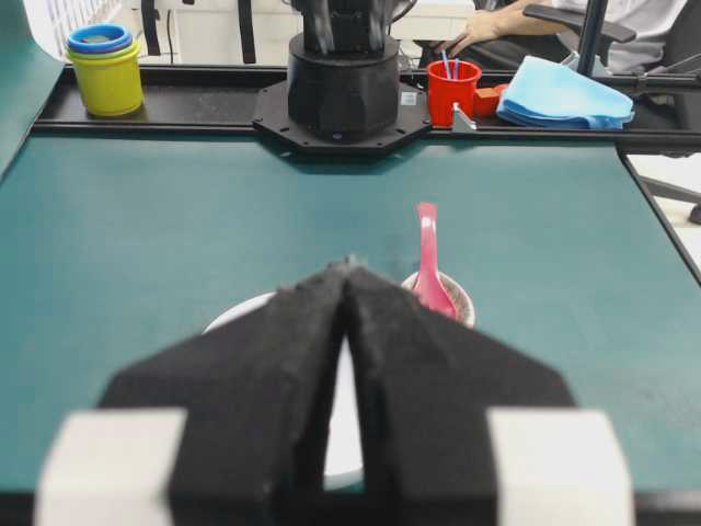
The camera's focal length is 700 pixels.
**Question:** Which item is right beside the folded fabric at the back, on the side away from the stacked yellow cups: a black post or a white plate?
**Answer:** A black post

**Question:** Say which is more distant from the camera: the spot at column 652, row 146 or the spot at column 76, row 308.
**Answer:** Looks like the spot at column 652, row 146.

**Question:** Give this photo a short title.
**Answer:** Gripper above a green tabletop with dishes

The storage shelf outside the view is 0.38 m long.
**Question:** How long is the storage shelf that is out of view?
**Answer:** 0.38 m

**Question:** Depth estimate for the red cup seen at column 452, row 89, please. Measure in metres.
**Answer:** The red cup seen at column 452, row 89 sits about 0.837 m away.

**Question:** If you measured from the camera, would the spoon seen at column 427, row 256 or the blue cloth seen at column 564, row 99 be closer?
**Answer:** the spoon

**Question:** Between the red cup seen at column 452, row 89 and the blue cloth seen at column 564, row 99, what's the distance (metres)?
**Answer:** Straight line: 0.148 m.

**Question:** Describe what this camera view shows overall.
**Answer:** A black gripper with pale tips reaches over a dark green tabletop, partly hiding a white plate and a small bowl holding a pink utensil. Along the far edge are stacked yellow and blue cups, a black robot base, a red container and a folded light blue fabric. Part of a seated person is visible in the background.

